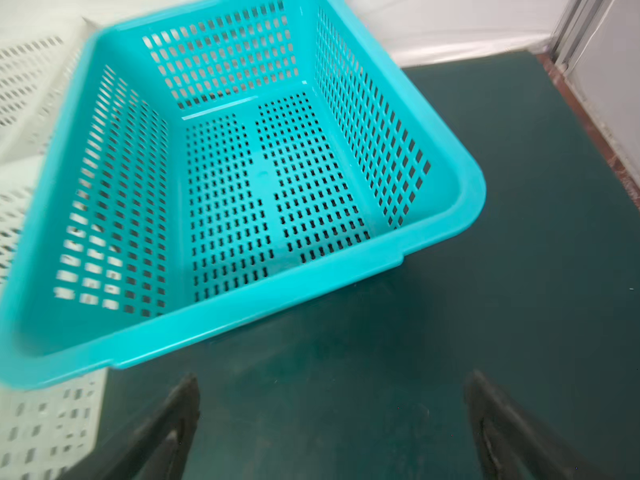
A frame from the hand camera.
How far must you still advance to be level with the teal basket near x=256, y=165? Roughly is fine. Approximately 0.26 m.
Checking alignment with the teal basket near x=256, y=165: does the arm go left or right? Left.
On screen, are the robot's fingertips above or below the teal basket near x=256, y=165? Below.
